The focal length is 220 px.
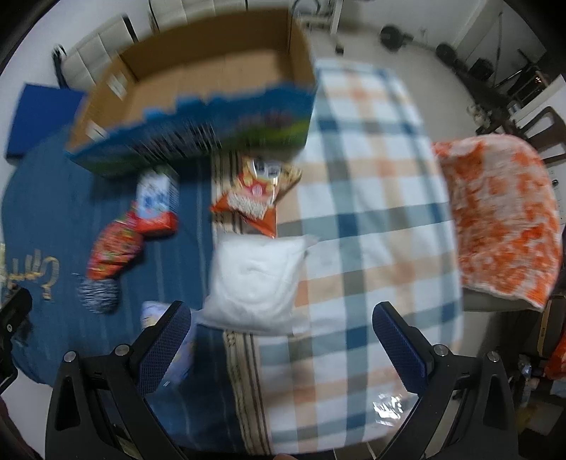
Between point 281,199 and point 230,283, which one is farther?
point 281,199

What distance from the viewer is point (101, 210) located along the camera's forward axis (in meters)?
0.275

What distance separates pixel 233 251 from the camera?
0.803 ft

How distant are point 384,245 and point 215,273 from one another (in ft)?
0.728

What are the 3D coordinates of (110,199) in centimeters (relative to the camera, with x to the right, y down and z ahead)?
(-29.2, -6.5, 27.8)

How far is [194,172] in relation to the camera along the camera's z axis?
0.939 ft

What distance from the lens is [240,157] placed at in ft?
0.954

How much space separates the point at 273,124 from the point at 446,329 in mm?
400

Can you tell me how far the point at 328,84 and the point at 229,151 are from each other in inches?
8.93

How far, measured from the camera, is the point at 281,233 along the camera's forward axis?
0.277m

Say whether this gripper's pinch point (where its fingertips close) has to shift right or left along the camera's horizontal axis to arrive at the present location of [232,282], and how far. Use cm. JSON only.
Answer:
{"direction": "left", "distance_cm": 5.5}

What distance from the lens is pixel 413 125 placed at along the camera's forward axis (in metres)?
0.313

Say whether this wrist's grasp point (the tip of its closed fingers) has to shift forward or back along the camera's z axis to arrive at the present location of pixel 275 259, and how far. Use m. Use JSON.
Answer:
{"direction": "forward", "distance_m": 0.114}

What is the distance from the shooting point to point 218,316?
0.232 metres

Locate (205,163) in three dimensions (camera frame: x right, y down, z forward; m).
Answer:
(-0.113, -0.107, 0.288)

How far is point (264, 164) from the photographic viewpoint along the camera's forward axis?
0.277 metres

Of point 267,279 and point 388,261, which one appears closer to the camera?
point 267,279

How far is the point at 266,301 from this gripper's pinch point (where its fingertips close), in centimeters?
10.2

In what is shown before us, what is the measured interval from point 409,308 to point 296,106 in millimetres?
300

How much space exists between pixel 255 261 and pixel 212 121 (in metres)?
0.164

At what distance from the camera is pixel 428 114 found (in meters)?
1.102

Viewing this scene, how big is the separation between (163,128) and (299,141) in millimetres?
177

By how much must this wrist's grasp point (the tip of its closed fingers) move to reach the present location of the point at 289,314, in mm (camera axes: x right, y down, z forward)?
(6, 52, 111)

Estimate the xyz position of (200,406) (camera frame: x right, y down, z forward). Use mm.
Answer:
(-126, 254, 237)
